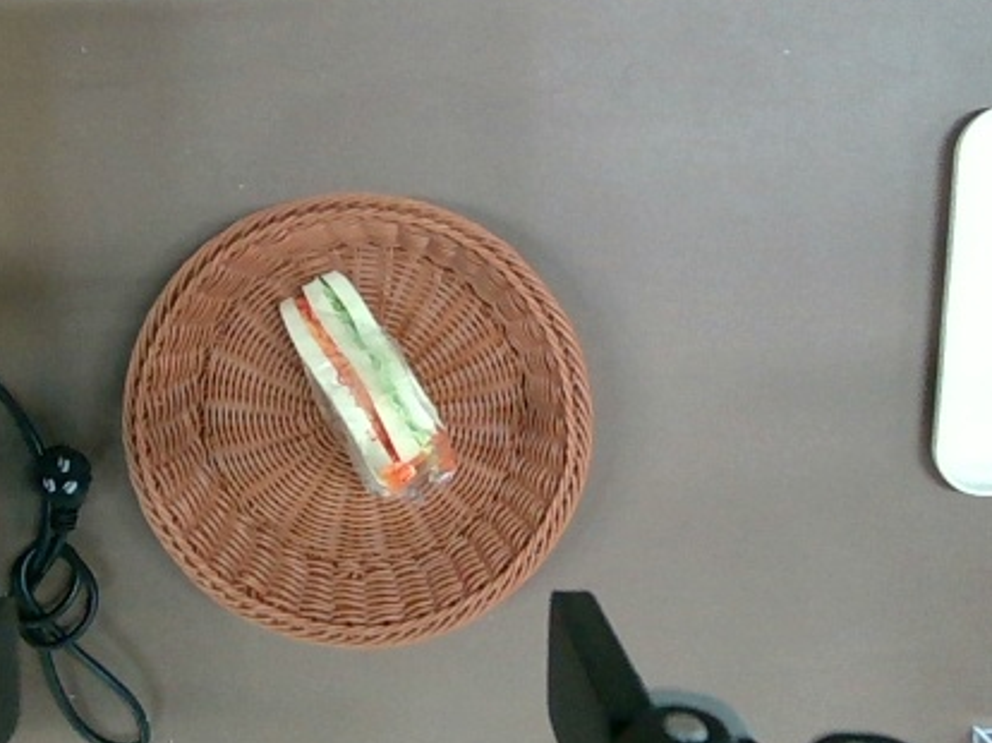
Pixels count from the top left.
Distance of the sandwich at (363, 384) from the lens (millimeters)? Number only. 524
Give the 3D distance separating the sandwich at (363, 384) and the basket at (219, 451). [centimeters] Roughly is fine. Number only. 15
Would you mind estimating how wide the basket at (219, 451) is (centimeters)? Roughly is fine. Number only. 29
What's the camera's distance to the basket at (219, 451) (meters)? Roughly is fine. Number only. 0.62
